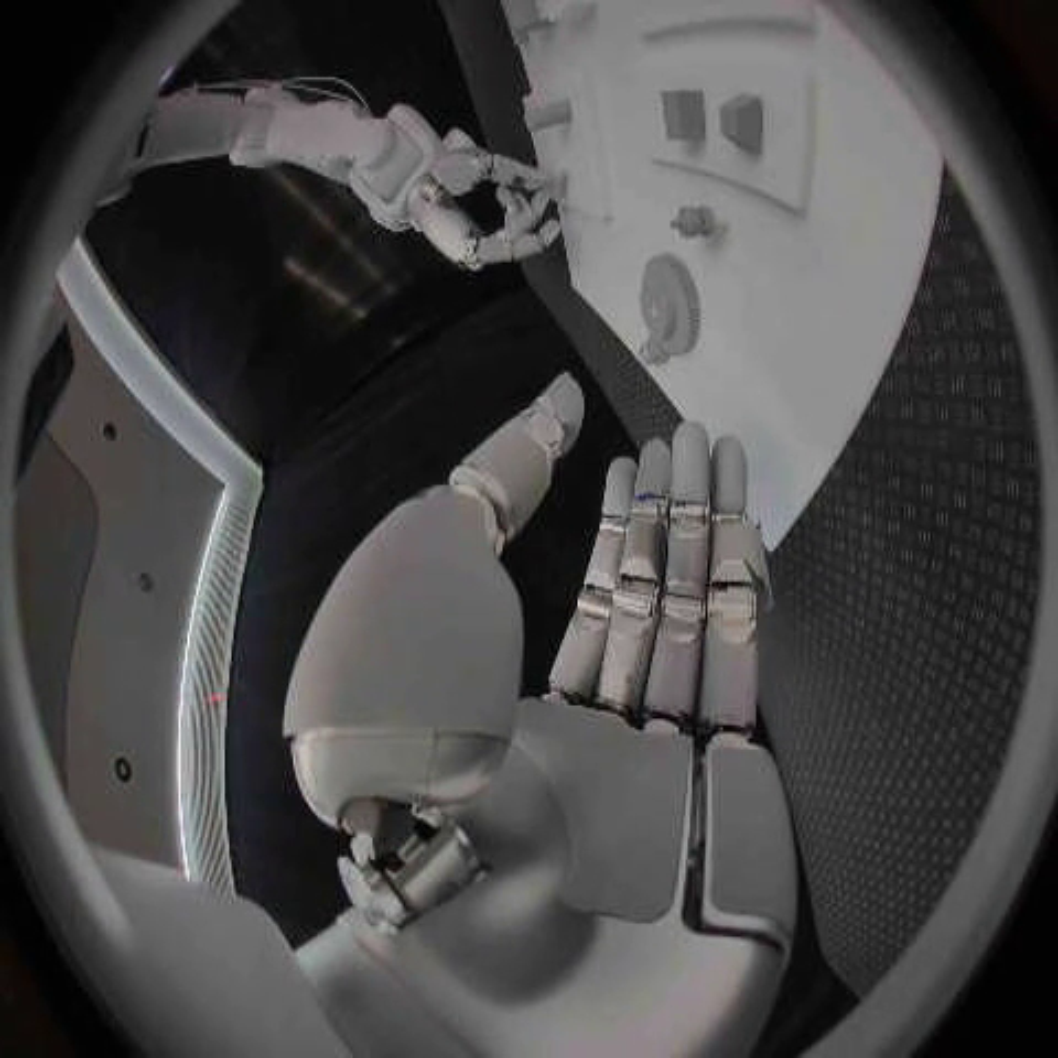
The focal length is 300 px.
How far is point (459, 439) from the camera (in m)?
1.098
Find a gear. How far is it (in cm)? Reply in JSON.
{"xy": [668, 296], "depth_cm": 17.0}
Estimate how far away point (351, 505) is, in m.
1.092
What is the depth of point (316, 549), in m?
1.046
